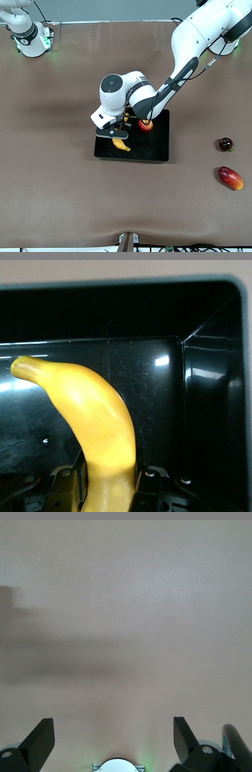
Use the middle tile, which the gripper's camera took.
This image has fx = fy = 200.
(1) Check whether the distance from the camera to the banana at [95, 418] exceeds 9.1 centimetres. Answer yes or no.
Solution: yes
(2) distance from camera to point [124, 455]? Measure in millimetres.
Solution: Depth: 131 millimetres.
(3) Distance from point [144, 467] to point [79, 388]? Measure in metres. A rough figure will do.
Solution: Around 0.06 metres, point to point.
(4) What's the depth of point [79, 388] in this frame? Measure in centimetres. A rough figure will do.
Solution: Somewhere near 13 centimetres.
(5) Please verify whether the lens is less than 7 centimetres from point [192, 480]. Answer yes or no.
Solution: no
